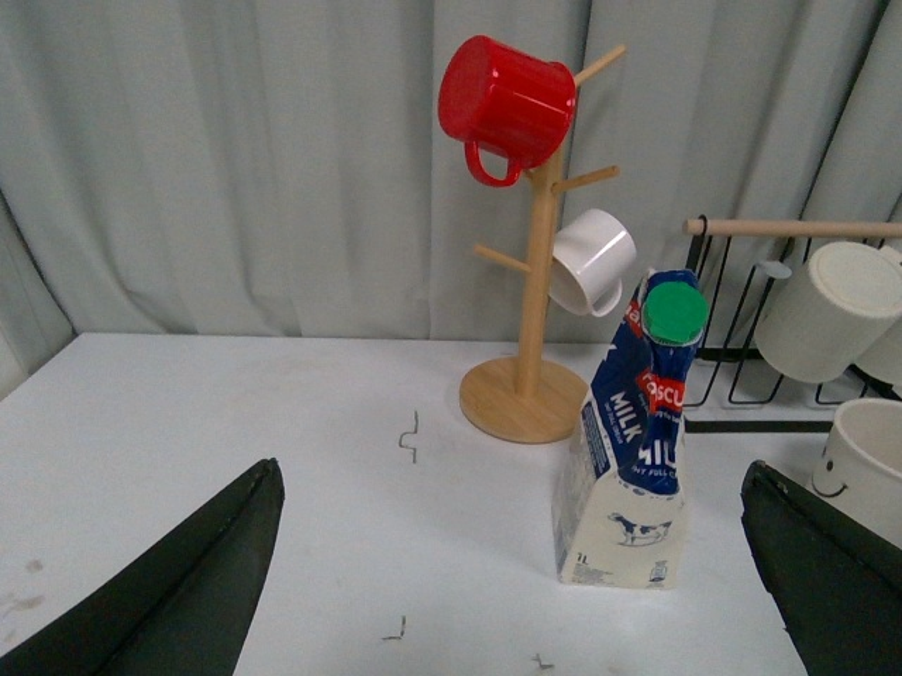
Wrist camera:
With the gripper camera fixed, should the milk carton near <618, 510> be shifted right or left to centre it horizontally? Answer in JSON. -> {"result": "left"}
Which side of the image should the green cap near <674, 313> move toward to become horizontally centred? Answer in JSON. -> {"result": "left"}
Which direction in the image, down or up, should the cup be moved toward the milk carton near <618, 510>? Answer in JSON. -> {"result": "down"}
